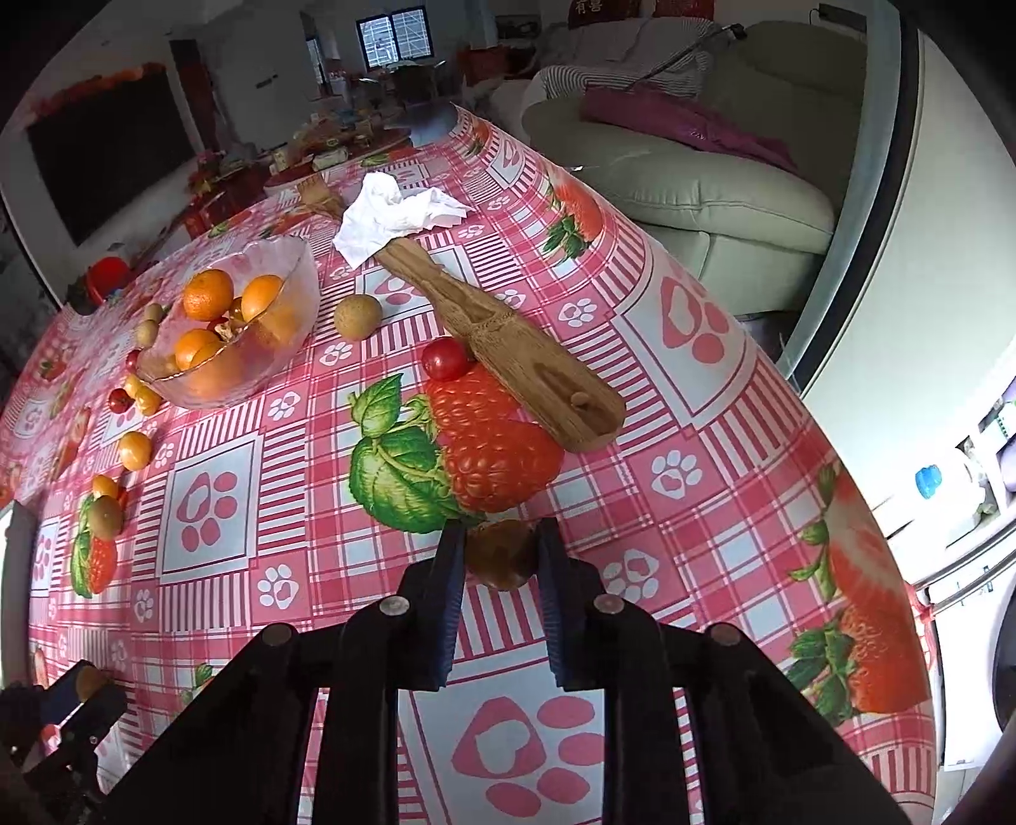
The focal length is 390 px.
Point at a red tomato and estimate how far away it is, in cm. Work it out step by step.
Pixel: (446, 359)
Endpoints: (433, 340), (459, 379)
Size in pixels = sqrt((459 - 433)**2 + (379 - 340)**2) = 47 px
True size ~ 2.0 cm
Depth = focal length * true size / size in pixels = 390 * 2.0 / 47 = 16.6 cm
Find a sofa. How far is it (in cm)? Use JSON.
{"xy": [699, 159], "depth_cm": 44.9}
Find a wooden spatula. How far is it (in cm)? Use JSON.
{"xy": [508, 343], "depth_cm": 17.0}
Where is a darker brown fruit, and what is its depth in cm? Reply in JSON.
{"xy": [500, 554], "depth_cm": 11.3}
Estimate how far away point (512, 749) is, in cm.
9.1
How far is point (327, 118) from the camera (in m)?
1.30
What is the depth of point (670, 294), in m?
0.14
